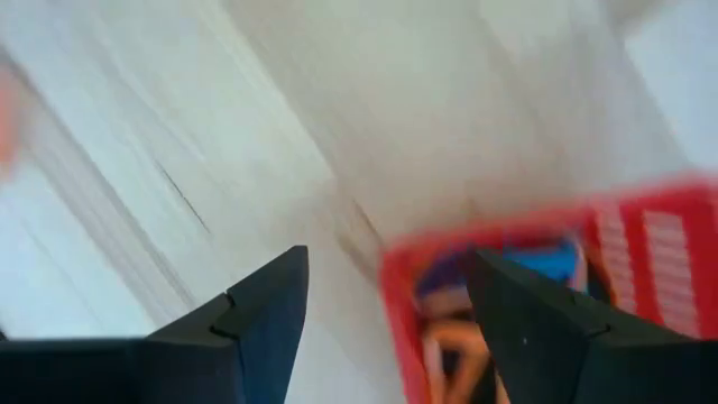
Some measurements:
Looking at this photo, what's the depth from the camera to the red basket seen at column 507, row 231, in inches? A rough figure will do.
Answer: 7 inches.
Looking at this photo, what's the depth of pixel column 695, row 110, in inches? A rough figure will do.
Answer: 7 inches.
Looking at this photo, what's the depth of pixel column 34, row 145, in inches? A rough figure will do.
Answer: 7 inches.
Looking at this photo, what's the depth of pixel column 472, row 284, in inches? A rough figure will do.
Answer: 4 inches.
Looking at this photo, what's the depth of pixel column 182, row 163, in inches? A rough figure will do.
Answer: 7 inches.
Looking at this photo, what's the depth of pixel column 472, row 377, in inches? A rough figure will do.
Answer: 6 inches.
